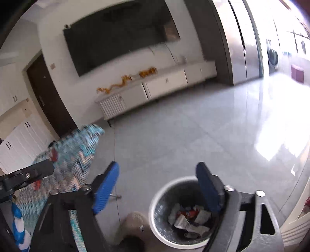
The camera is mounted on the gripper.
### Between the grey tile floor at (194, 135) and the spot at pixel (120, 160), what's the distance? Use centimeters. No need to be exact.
63 cm

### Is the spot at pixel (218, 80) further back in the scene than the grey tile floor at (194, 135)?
yes

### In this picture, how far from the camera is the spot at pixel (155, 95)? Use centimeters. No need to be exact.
152 cm

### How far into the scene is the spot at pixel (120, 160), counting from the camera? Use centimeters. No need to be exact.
95 cm

